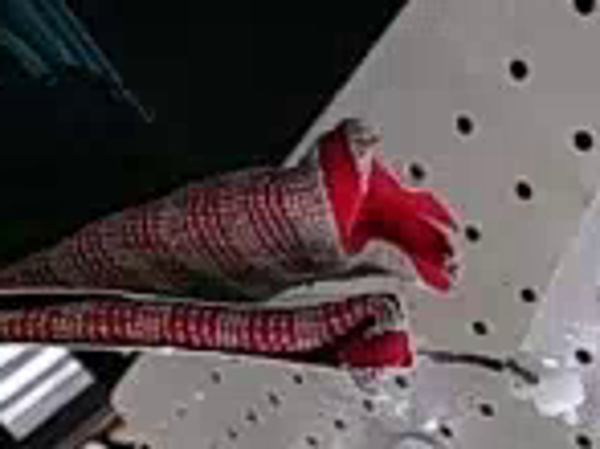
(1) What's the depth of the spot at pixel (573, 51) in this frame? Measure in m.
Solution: 0.255 meters
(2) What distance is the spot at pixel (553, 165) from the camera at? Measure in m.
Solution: 0.277 meters
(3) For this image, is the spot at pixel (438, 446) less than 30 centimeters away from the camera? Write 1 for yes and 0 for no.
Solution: 0
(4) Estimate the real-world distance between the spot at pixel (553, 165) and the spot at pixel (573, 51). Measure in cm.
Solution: 3.8 centimeters
